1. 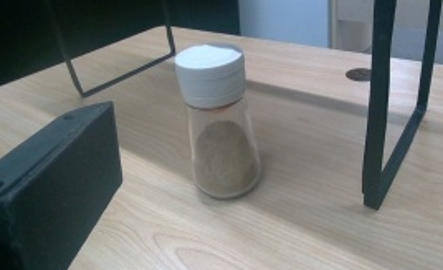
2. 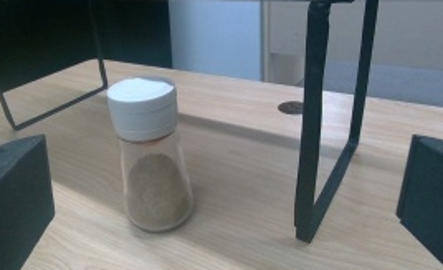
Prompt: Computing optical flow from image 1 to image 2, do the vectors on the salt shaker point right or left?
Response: left

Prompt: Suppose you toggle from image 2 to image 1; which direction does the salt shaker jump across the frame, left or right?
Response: right

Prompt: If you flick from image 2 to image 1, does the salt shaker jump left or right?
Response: right

